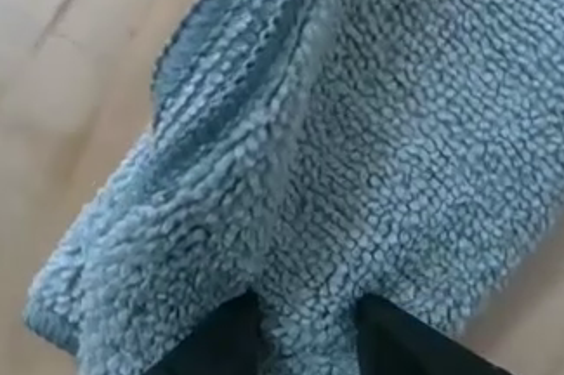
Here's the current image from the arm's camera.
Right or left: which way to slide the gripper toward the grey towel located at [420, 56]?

Right.

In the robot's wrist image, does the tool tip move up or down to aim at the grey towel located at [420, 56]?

Up.

